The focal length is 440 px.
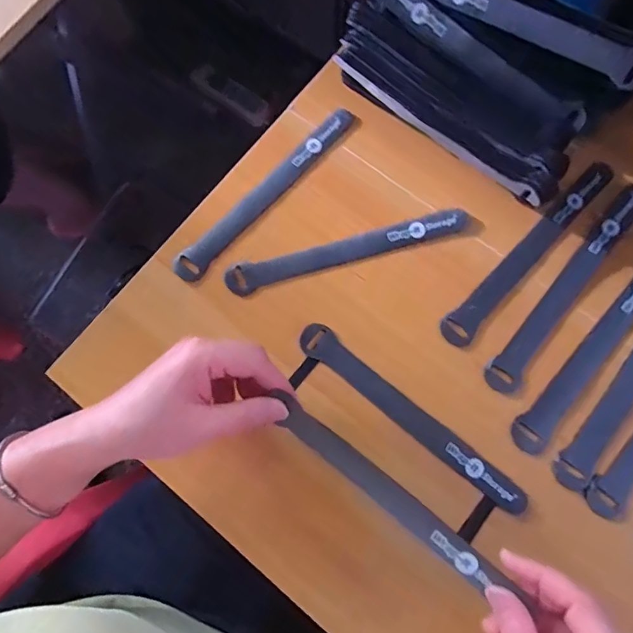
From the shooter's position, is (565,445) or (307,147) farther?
(307,147)

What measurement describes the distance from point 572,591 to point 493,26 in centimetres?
43.0

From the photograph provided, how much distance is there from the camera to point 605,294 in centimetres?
35.2

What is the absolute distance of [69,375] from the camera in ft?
1.16

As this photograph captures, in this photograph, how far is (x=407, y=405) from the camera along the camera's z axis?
33.4 centimetres

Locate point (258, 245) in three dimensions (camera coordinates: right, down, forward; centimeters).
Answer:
(-4.8, -5.9, 37.0)

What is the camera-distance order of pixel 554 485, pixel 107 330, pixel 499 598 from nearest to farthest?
pixel 499 598, pixel 554 485, pixel 107 330

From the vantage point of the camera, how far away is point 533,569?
24.7 cm

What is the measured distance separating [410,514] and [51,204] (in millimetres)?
932

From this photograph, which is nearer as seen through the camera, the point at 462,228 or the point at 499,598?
the point at 499,598

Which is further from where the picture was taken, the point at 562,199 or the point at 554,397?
the point at 562,199

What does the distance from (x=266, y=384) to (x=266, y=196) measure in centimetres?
17.4

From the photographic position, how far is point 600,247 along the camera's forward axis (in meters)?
0.36

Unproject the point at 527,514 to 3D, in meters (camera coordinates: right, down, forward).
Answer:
(0.147, 0.138, 0.309)

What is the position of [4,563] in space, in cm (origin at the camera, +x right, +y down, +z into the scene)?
(-23.3, 18.4, 33.2)

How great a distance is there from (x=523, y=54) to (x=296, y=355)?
0.34m

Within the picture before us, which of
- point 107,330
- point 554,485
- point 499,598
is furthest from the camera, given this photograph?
point 107,330

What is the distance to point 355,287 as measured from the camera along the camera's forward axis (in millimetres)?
353

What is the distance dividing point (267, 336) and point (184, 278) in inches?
3.31

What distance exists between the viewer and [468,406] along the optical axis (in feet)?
1.08

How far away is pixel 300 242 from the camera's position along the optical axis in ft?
1.26

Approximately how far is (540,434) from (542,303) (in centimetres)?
10.2

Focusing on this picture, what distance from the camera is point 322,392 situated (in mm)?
341
